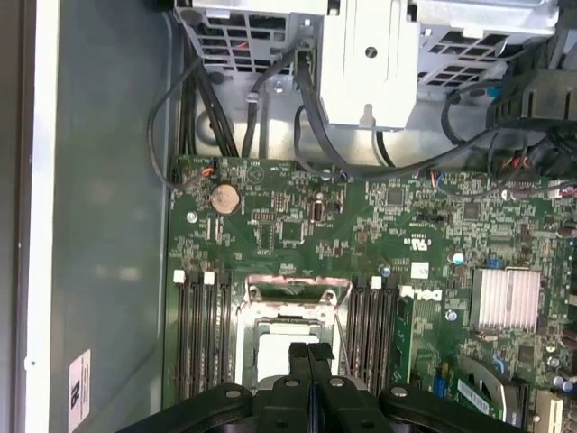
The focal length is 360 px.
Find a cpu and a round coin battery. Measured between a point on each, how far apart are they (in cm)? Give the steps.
Cpu: pixel (275, 347), depth ≈ 25.8 cm
Round coin battery: pixel (223, 198), depth ≈ 25.5 cm
Offset in the image plane ≈ 11.4 cm
Depth offset = 25.8 - 25.5 = 0.3 cm
Distance = √(offset in the image plane² + depth offset²) = √(11.4² + 0.3²) = 11.4 cm
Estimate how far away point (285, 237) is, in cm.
26.4
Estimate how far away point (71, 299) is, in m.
0.143
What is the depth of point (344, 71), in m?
0.177
